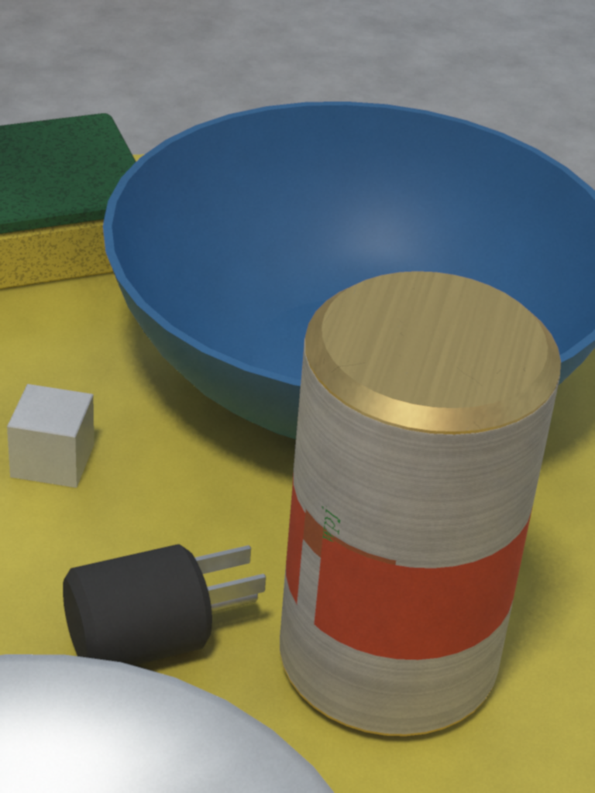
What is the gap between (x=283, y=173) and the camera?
642mm

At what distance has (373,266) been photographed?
0.644m

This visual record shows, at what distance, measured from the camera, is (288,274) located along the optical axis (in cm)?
63.8

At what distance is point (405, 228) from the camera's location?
64.6 centimetres

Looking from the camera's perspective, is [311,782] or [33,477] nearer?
[311,782]

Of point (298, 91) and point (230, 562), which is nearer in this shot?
point (230, 562)

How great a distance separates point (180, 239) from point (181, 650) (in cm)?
18.6

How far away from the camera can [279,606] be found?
0.512m

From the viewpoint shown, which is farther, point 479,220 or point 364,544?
point 479,220

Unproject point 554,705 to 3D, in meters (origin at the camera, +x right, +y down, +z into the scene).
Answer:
(0.076, 0.092, 0.488)

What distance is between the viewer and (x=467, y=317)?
429mm

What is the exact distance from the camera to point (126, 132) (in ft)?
6.833

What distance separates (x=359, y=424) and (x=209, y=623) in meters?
0.105

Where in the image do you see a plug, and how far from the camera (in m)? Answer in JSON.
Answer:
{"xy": [151, 602], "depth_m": 0.473}

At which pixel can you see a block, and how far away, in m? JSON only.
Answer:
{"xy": [51, 435], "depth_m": 0.535}

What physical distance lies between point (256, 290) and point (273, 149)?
5.6cm

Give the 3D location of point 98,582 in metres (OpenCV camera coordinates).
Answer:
(-0.057, 0.054, 0.474)

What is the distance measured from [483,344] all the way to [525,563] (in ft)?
0.443

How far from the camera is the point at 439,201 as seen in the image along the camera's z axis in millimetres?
643
